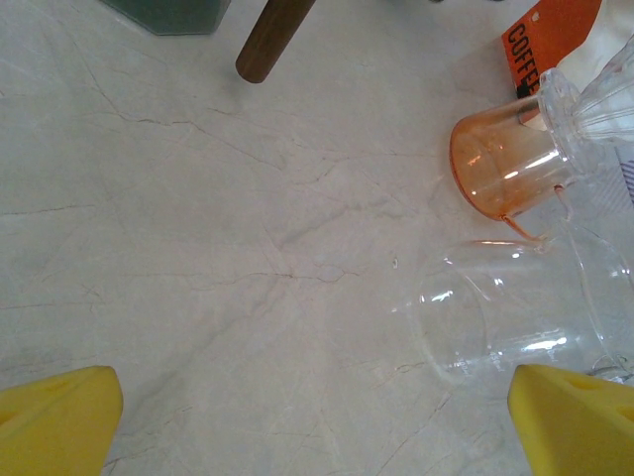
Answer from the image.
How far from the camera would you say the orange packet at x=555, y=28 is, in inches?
17.6 in

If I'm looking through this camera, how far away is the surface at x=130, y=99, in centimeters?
19.9 cm

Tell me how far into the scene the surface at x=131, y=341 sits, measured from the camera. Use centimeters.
16.9 cm

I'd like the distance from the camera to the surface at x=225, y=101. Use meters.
0.232 m

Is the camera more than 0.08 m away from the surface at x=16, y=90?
yes

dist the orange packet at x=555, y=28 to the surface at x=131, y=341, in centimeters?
53.9 cm

